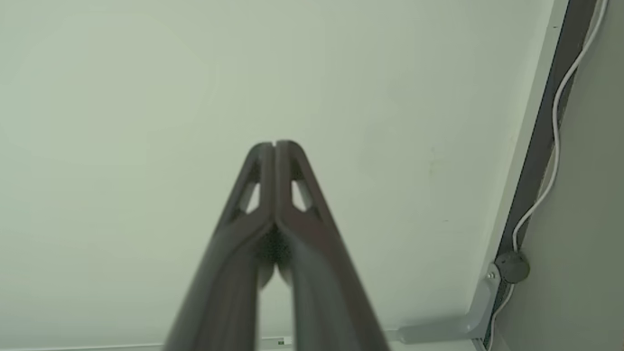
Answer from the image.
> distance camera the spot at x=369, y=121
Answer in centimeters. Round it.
70 cm.
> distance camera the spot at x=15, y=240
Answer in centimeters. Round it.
75 cm.
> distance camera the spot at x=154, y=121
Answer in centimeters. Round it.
65 cm.
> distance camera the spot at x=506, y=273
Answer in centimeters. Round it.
87 cm.
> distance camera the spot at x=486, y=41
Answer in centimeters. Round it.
65 cm.
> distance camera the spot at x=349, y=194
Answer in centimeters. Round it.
78 cm.
